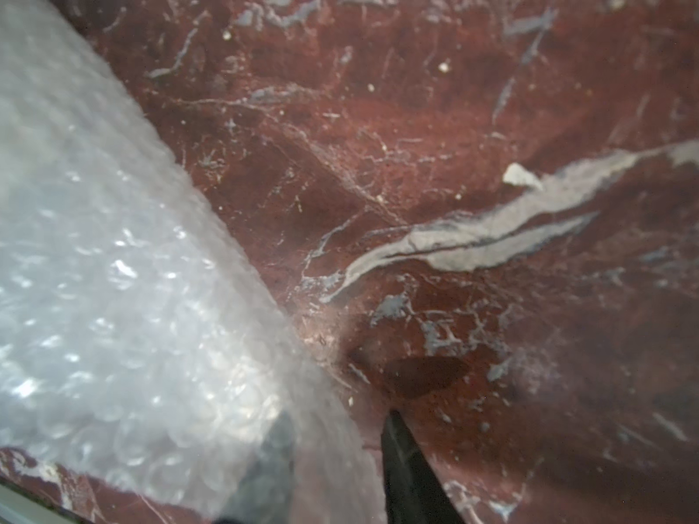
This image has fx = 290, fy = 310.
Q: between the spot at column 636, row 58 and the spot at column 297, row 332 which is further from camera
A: the spot at column 297, row 332
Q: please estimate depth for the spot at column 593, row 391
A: 9.5 centimetres
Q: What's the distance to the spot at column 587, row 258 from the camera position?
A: 9.1 centimetres
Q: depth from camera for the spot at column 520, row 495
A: 10.5 centimetres
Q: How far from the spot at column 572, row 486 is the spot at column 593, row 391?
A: 3.1 centimetres
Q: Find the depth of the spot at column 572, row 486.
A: 10.0 centimetres
